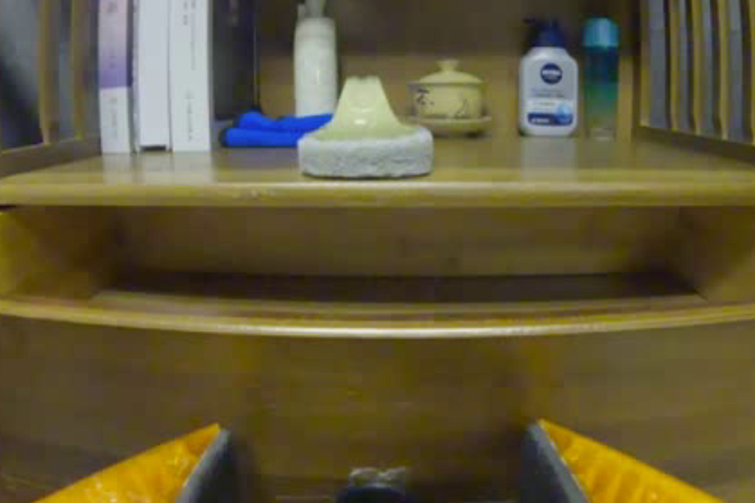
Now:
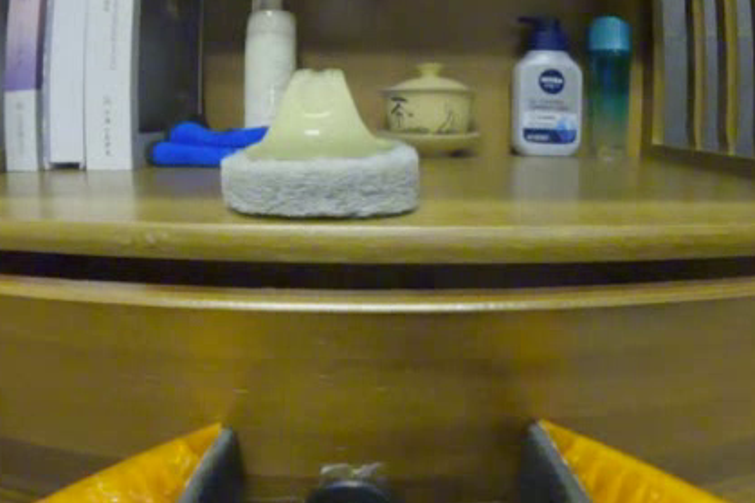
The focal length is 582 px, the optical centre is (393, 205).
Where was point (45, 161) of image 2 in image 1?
[136, 144]
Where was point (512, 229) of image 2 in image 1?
[487, 185]
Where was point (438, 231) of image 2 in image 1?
[441, 186]
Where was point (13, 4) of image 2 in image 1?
[102, 17]
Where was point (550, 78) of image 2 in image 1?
[550, 71]
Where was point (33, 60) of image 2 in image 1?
[123, 63]
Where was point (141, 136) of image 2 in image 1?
[216, 123]
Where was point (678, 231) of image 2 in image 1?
[598, 187]
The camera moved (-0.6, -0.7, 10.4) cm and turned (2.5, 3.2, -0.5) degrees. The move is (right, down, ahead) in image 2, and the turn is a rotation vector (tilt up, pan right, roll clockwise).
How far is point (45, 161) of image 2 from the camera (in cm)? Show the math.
In image 1: (136, 144)
Lens distortion: too large to triangulate
Depth by eye ~ 34.8 cm
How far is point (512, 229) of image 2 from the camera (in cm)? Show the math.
In image 1: (487, 185)
Lens distortion: small
With the camera's turn undone = (487, 185) rotated by (-2.5, -3.2, 0.5) degrees = (454, 211)
Parallax in x = 454 - 512 = -58 px
Pixels from centre = 454 - 393 = 61 px
Depth = (focal length * move right - pixels from centre * move ahead) / parallax = (582 * (-0.6) - 61 * 10.4) / (-58) = (-349.2 - 634.4) / (-58) = -983.6 / (-58) = 17.0 cm
